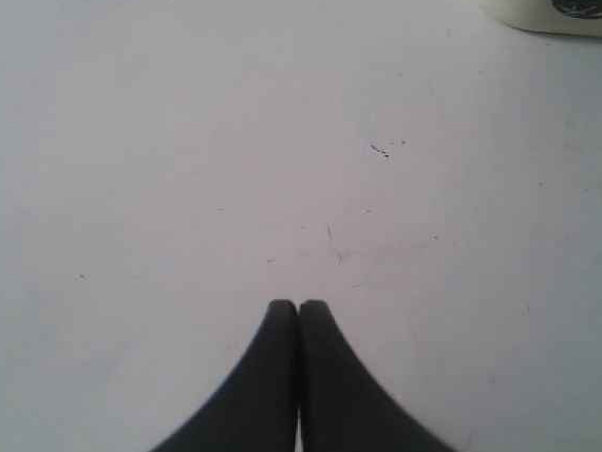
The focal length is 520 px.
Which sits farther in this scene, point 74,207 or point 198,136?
point 198,136

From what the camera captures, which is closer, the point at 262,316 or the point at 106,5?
the point at 262,316

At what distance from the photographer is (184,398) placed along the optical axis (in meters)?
0.220

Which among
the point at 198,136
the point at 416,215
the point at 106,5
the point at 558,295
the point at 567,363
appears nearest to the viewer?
the point at 567,363

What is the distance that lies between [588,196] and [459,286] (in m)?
0.097

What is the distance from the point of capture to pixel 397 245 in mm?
267

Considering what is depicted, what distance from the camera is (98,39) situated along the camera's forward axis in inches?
15.81

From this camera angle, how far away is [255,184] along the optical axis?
0.972 ft

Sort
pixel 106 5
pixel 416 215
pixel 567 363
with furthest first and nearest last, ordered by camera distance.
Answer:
pixel 106 5, pixel 416 215, pixel 567 363

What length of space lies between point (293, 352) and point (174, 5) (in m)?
0.411

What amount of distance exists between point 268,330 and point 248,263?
0.533 feet

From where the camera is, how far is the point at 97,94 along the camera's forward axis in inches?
13.97

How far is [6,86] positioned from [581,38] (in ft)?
1.357

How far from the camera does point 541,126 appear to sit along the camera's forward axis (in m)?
0.321

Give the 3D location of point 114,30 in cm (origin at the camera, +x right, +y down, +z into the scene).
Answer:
(-15.0, -15.7, 41.0)

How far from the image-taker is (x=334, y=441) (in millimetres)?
67

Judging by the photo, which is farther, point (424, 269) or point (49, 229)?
point (49, 229)

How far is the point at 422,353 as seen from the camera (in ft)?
0.756

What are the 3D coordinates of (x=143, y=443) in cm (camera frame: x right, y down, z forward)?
(-6.2, 8.5, 21.0)

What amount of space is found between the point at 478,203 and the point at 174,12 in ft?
0.973

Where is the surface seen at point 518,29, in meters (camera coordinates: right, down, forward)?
(0.162, -0.147, 0.388)

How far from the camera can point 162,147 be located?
31.9cm

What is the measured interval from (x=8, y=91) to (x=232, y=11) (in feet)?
0.595
